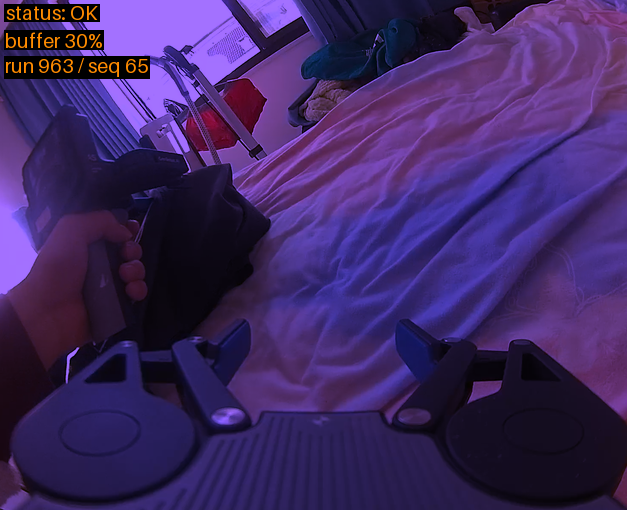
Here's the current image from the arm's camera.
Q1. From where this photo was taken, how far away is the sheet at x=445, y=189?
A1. 28.6 cm

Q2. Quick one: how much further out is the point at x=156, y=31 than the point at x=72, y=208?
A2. 128.7 cm

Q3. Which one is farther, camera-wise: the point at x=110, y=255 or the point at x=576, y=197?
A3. The point at x=110, y=255

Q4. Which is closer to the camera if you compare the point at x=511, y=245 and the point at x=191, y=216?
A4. The point at x=511, y=245

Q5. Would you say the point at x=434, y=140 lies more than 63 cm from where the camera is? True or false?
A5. False

